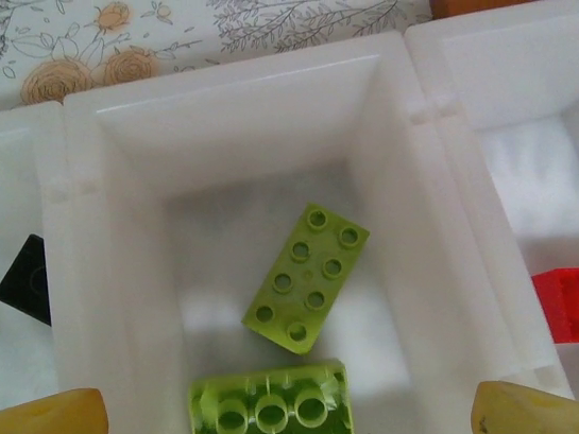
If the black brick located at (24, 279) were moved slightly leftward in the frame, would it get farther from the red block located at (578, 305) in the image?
Yes
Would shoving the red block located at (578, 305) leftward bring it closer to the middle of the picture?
Yes
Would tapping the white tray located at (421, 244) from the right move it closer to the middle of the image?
Yes
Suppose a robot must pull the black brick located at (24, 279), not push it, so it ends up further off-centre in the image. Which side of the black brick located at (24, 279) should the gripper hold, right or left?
Left
